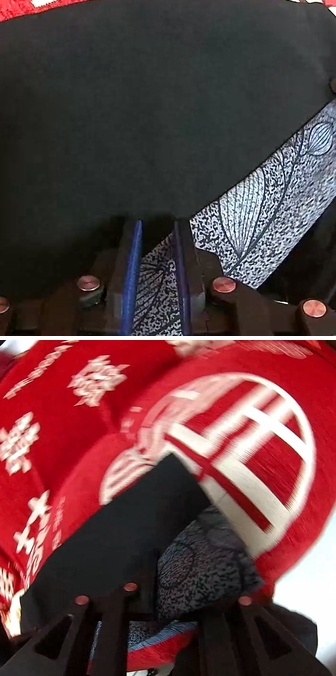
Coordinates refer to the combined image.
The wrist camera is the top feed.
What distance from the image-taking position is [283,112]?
0.168 metres

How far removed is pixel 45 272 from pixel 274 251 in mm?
115

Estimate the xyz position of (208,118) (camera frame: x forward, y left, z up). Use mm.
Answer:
(142, -20, 24)

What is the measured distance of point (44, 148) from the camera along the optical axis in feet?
0.345

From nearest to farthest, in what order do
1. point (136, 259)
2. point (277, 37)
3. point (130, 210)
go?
point (136, 259) → point (130, 210) → point (277, 37)

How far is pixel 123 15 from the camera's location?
4.93 inches

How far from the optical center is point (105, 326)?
0.066 meters

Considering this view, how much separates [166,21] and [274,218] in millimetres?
120

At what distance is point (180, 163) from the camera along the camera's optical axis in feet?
0.435

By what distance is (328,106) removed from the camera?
7.61 inches

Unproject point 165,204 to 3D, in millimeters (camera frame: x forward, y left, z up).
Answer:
(127, 1, -16)

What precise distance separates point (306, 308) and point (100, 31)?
132mm

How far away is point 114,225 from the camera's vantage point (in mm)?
115

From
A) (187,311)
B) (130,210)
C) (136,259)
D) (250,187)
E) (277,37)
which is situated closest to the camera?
(187,311)

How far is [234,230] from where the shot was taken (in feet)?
0.461

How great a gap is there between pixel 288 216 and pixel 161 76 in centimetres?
10.4

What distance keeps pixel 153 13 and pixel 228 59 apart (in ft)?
0.159

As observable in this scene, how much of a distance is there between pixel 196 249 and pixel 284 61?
14.3cm

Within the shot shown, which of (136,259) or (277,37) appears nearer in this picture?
(136,259)

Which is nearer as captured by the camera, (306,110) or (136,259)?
(136,259)

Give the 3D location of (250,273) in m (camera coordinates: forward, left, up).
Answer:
(0.136, -0.042, -0.053)

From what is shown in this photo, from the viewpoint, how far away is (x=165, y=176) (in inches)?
5.06

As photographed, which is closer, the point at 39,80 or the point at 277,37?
the point at 39,80
